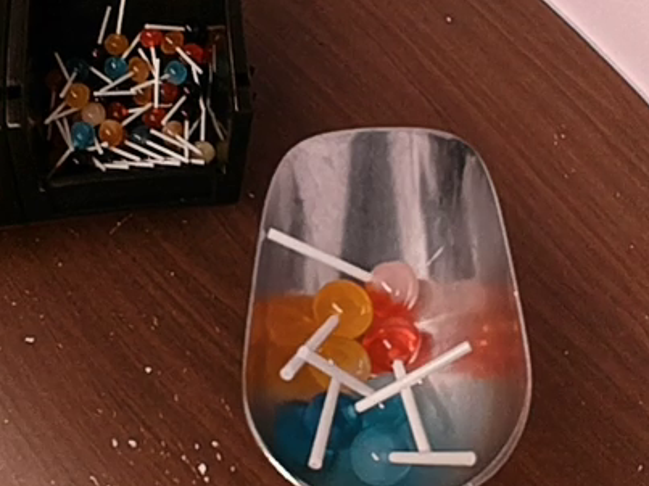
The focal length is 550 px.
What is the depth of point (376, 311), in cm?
12.6
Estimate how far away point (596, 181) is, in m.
0.434
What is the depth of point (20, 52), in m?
0.203
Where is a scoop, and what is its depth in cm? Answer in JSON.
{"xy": [367, 206], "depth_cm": 13.8}
